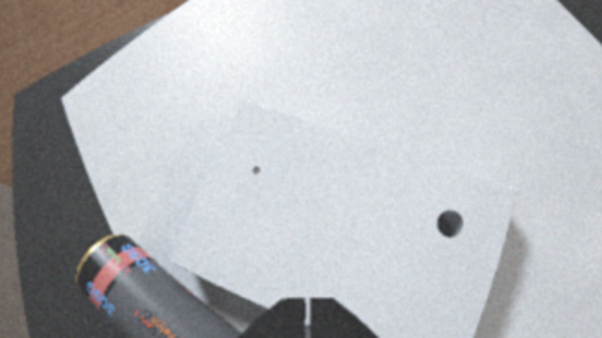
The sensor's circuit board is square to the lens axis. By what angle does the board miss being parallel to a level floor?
18 degrees

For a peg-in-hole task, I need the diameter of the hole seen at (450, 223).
1.7cm

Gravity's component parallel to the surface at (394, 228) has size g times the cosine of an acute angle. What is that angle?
90 degrees

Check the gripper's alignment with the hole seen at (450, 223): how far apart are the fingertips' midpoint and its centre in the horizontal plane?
7.8cm

